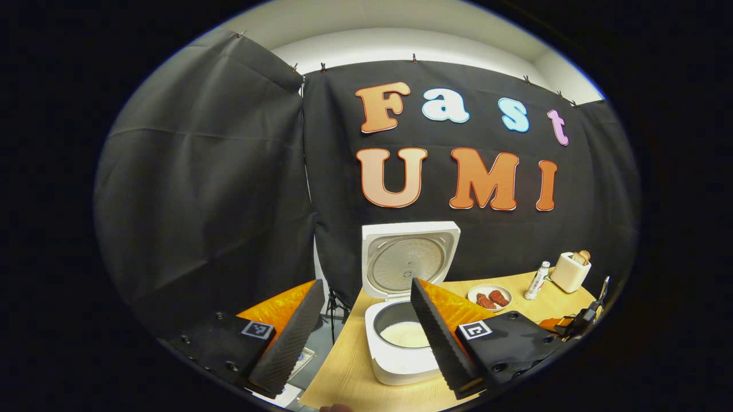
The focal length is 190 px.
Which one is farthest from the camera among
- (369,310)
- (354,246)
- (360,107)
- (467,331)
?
(354,246)

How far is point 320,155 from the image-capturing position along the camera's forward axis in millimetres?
916

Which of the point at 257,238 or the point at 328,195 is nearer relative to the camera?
the point at 257,238

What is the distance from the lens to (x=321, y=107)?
869 mm

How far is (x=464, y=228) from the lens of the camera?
0.785 metres

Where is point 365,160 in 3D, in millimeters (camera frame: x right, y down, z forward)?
(-3, -262, 869)

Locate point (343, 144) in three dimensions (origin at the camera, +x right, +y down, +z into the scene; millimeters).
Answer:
(-117, -377, 907)

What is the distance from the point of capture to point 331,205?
968 mm

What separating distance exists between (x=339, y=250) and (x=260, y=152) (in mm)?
724

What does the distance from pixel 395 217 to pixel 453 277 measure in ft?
1.636

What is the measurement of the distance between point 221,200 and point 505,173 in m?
1.139

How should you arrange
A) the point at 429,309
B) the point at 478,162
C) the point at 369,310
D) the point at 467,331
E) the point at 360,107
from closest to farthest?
the point at 467,331 → the point at 429,309 → the point at 369,310 → the point at 478,162 → the point at 360,107

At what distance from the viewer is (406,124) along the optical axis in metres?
0.777

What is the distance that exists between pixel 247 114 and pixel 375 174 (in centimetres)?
65.4

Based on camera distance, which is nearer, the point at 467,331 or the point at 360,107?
the point at 467,331

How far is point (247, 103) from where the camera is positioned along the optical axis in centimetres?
48.4

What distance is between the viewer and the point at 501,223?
723mm

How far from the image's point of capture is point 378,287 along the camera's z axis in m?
0.447

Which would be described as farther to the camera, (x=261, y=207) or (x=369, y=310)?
(x=261, y=207)

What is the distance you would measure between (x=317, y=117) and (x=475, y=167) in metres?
0.865

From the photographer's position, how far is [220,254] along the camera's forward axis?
39.9 cm

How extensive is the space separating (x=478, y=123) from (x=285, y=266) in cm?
119.2

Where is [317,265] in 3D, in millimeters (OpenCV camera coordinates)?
(-296, 403, 1049)
